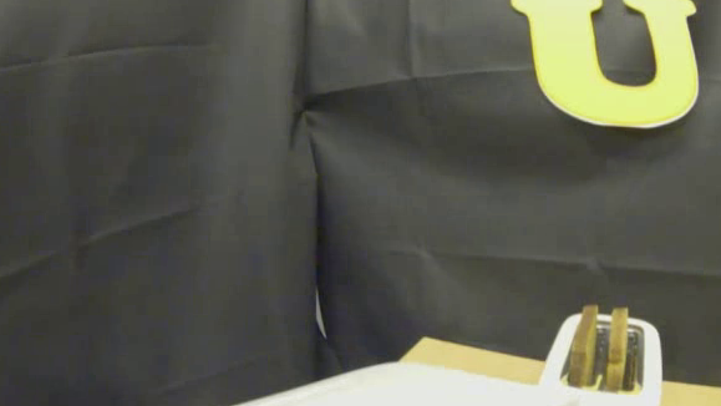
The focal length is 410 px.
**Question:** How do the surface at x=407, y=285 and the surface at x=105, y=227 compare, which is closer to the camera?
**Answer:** surface at x=105, y=227

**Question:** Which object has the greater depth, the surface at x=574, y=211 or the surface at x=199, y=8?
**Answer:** surface at x=199, y=8

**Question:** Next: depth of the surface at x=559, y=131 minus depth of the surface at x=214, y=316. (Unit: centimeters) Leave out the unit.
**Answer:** -16.7

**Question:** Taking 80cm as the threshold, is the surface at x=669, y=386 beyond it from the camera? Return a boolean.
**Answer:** false

